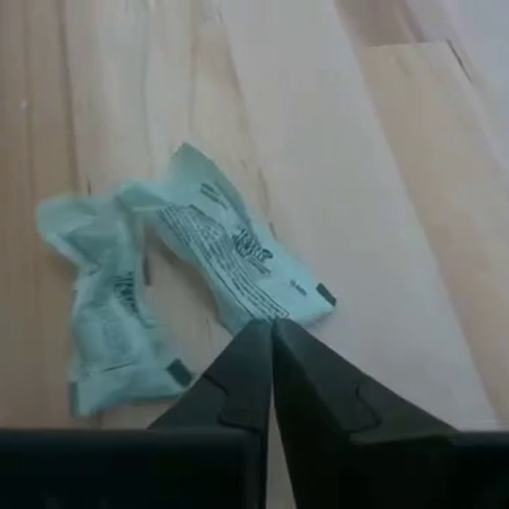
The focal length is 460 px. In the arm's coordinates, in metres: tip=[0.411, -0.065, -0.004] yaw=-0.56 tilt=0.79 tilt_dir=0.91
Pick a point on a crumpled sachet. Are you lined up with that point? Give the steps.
Crumpled sachet: at (232, 255)
Where the gripper would land if lowered straight down: (263, 346)
Offset right in the picture ~ -0.009 m
Offset up in the picture ~ 0.022 m
Picture right, in the arm's axes = (cos(yaw), sin(yaw)) = (cos(-0.56), sin(-0.56)) = (0.847, -0.531)
Picture up, in the arm's axes = (-sin(yaw), cos(yaw)) = (0.531, 0.847)
Move = offset right * picture right + offset up * picture up = -0.009 * (0.847, -0.531) + 0.022 * (0.531, 0.847) = (0.004, 0.023) m
Target = tip + move = (0.411, -0.065) + (0.004, 0.023) = (0.415, -0.042) m
Distance to move = sqrt(0.004**2 + 0.023**2) = 0.023 m
Lined up (within 0.02 m)? 0.023 >= 0.02, so no
